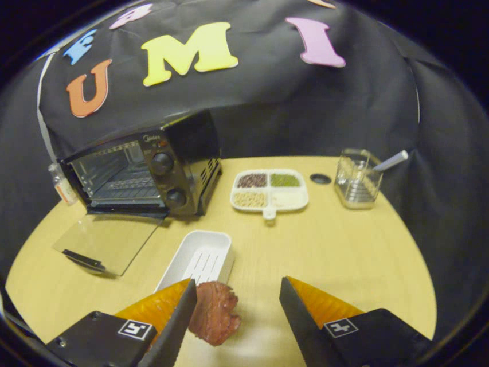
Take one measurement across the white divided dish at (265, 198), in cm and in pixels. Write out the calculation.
Actual size ≈ 16.5 cm
Opposite edges: (230, 195), (307, 193)
Size in pixels = √((307 - 230)² + (195 - 193)²) = 77 px
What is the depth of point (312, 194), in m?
0.384
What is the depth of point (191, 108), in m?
0.535
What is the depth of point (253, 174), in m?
0.463
